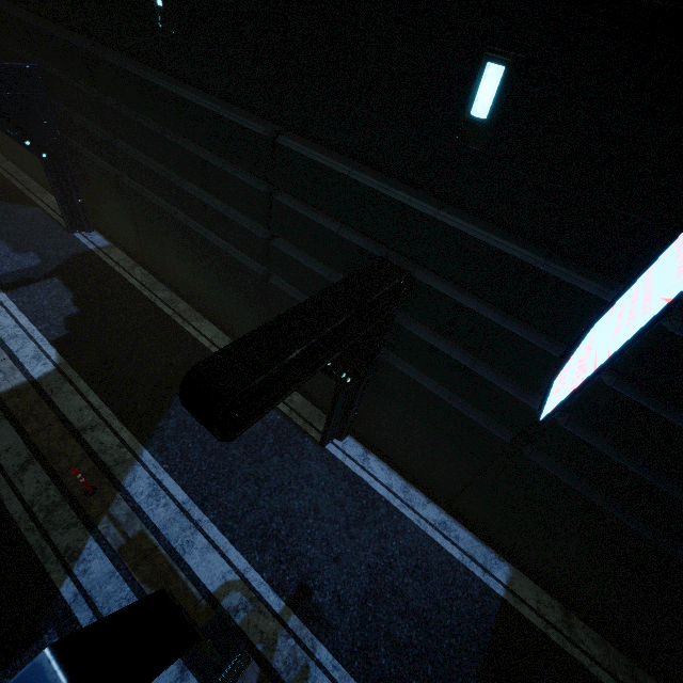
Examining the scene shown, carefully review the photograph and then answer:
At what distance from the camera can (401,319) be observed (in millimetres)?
5945

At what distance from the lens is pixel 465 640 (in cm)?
619

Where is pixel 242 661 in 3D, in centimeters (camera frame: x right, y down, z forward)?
(-139, 450, 481)

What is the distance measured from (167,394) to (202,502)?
9.63 ft

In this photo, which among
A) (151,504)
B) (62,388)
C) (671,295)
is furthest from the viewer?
(62,388)

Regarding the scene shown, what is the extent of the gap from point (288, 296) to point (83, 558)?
6.05 metres

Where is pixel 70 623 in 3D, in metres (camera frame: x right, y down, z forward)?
(-4.27, 4.46, 5.39)

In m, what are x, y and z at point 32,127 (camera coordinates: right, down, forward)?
(-8.97, -6.21, 9.91)

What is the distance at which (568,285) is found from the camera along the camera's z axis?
4082 mm

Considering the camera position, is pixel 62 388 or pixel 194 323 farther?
pixel 194 323

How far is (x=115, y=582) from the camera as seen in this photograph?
231 inches

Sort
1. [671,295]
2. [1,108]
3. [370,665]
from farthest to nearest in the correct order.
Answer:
[1,108] → [370,665] → [671,295]

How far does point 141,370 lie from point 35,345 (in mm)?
2777

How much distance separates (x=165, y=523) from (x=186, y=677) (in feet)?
7.73

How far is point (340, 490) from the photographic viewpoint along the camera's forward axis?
768 cm

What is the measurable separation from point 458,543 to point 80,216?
609 inches

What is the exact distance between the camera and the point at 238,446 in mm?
7949

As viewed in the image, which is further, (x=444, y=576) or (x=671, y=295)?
(x=444, y=576)

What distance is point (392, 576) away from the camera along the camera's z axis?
21.9 ft

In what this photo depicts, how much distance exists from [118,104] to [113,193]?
293cm

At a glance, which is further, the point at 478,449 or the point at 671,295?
the point at 478,449

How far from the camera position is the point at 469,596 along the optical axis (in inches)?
264

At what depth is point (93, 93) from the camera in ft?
27.8
